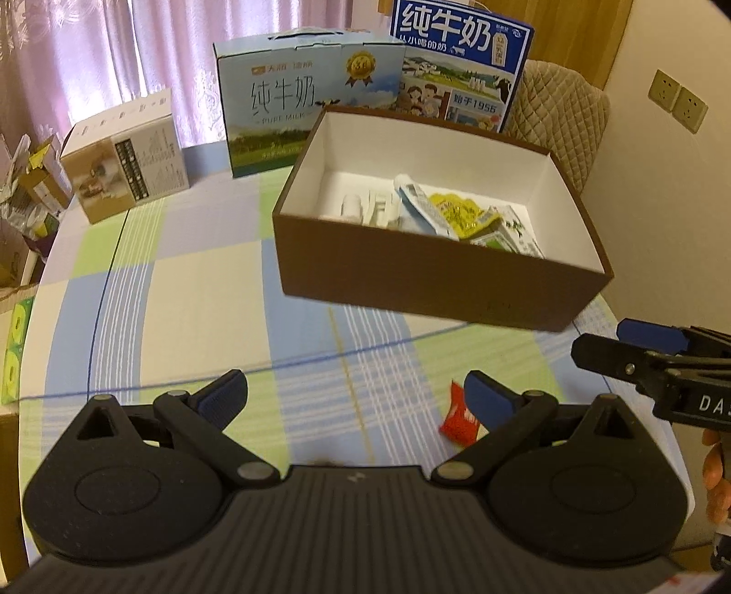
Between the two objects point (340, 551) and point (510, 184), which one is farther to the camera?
point (510, 184)

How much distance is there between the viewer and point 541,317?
345 mm

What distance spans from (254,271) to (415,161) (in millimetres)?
283

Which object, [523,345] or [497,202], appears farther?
[497,202]

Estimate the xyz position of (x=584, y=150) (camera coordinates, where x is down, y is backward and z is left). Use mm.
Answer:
(-393, -729, -629)

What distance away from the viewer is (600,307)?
0.399m

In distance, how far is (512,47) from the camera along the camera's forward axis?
39.6 cm

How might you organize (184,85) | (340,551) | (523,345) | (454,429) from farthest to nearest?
(184,85)
(523,345)
(454,429)
(340,551)

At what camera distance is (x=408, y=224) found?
1.475 ft

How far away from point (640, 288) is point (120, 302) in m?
1.152

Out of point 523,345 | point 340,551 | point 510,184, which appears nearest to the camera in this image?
point 340,551

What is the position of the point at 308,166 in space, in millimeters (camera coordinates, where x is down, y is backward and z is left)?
(-148, -379, 57)

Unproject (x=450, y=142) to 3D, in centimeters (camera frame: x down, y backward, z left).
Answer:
(-21.5, -44.3, -13.4)

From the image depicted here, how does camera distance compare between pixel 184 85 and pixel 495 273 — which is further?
pixel 184 85

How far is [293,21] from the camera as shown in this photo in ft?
3.283

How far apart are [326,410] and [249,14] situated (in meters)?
1.387

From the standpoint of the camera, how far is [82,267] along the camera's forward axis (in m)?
0.367

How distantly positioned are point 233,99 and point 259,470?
0.467m

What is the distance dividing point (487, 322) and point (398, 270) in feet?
0.441

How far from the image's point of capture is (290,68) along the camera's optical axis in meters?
0.382

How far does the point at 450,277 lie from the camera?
310 mm

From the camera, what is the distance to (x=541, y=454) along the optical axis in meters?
0.061

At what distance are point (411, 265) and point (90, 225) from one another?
19.43 inches
